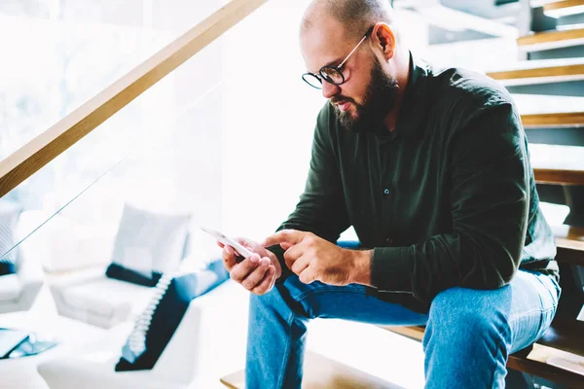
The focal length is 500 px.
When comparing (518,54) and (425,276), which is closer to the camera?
(425,276)

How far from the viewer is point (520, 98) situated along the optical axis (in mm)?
1897

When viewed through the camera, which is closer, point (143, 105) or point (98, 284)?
point (98, 284)

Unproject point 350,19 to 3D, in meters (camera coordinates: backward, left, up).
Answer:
(-1.17, -0.14, 0.40)

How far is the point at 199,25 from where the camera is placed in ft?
4.07

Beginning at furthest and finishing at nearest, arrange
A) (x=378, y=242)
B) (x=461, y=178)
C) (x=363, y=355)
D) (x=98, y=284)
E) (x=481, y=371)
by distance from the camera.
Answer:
1. (x=98, y=284)
2. (x=363, y=355)
3. (x=378, y=242)
4. (x=461, y=178)
5. (x=481, y=371)

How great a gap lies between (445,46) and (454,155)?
1431 mm

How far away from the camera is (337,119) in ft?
4.52

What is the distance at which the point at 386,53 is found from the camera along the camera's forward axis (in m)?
1.21

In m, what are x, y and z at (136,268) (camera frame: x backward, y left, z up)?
(-3.28, 1.01, -0.48)

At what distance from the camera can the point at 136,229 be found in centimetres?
353

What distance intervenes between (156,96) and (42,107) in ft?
3.23

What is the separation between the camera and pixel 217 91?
355 cm

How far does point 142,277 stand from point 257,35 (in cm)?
175

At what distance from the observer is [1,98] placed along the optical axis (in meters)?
4.21

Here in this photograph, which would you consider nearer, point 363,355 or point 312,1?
point 312,1

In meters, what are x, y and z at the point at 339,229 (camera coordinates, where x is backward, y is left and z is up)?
(-1.47, -0.14, -0.10)

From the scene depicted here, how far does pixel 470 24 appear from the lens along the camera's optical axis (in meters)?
2.64

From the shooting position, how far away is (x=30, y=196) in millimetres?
3025

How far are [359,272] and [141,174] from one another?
3960mm

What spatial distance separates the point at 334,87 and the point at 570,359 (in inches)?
33.0

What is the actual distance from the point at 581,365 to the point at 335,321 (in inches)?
41.2

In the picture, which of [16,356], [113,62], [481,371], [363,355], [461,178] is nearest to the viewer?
[481,371]
